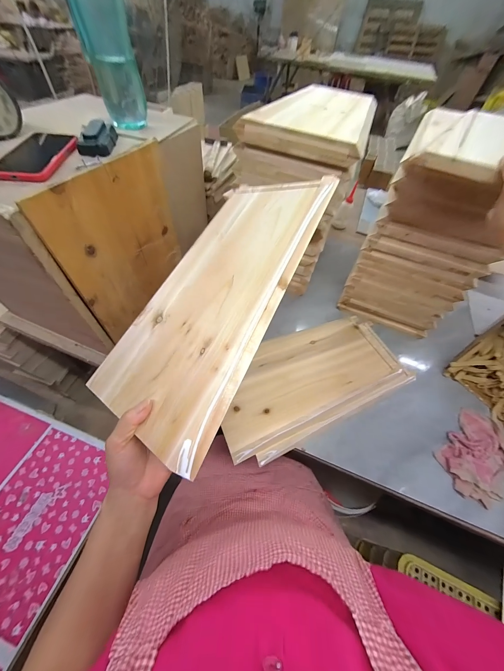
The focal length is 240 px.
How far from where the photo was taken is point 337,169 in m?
0.456

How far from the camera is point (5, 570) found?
1.795ft

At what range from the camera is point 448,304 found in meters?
0.580

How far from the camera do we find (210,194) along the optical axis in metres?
0.716

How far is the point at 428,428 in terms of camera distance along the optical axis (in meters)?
0.536

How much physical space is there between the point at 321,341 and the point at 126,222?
508 millimetres

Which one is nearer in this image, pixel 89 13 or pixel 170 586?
pixel 170 586

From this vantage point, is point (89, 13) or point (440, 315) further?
point (440, 315)

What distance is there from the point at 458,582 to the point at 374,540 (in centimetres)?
29.4

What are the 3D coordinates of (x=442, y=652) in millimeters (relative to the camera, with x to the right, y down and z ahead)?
(119, 198, 149)

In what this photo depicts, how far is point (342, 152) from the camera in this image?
43.0 centimetres

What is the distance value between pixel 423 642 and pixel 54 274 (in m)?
0.575

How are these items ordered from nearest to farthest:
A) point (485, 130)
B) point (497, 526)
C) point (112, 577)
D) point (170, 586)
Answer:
point (170, 586)
point (112, 577)
point (497, 526)
point (485, 130)

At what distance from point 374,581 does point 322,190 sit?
46.5 cm

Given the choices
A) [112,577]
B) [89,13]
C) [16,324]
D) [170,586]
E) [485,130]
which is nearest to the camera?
[170,586]

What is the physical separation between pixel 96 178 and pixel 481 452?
2.925 ft

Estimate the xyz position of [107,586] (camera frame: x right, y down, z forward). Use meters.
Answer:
(-0.159, 0.276, 0.262)

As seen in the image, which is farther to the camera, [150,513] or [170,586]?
[150,513]

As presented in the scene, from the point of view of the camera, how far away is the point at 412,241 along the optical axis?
52.1cm

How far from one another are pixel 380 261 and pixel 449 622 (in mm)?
589

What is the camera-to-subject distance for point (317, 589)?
0.187 m

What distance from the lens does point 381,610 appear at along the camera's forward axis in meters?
0.195

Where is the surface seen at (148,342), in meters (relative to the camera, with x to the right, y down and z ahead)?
(-0.154, 0.010, 0.354)
